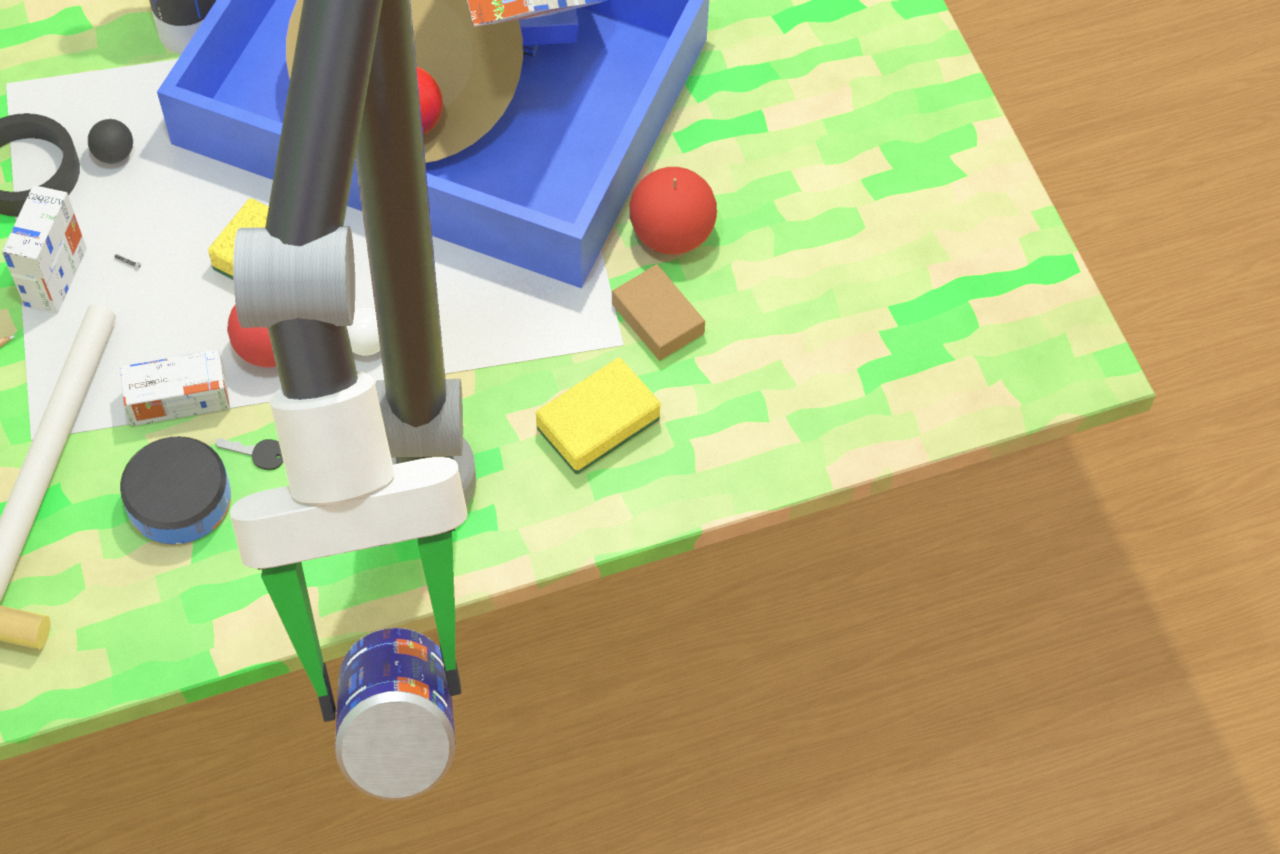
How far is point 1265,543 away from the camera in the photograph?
8.276ft

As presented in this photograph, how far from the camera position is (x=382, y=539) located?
1.320m

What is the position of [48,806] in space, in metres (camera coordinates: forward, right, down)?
(2.336, -0.641, 0.411)

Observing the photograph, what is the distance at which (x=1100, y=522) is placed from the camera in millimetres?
2532

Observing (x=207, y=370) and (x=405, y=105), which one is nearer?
(x=405, y=105)

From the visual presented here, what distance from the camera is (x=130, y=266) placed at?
73.67 inches

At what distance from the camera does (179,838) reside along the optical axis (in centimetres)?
232.1

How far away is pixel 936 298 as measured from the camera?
73.71 inches

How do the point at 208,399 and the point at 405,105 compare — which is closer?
the point at 405,105

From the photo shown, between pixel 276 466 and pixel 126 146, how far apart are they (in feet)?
1.132

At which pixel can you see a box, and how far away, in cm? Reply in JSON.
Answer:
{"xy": [658, 312], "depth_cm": 183.1}

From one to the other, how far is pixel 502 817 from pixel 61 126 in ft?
2.916

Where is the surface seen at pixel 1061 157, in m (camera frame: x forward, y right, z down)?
(2.796, 0.547, -0.349)

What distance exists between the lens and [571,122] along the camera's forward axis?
1954 millimetres

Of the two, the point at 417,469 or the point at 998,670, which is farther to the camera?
the point at 998,670

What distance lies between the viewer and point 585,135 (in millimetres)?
1947

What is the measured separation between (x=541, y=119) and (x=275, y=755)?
82.4 cm

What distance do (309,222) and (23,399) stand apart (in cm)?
63.5
